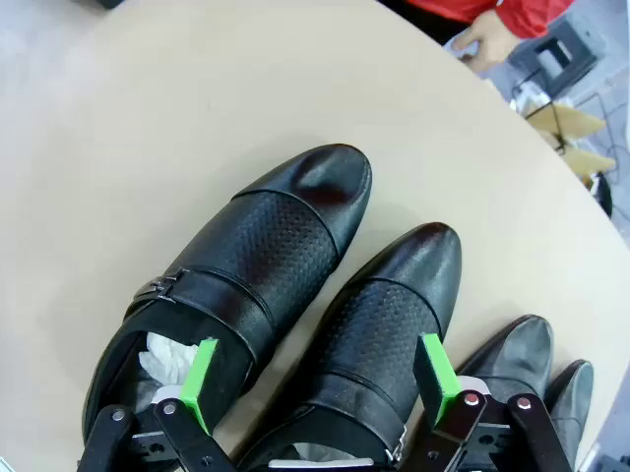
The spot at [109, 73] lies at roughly 26.1 centimetres from the camera.
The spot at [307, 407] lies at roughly 16.8 centimetres from the camera.
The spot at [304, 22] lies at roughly 29.9 centimetres from the camera.
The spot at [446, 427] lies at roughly 8.3 centimetres from the camera.
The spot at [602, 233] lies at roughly 32.4 centimetres from the camera.
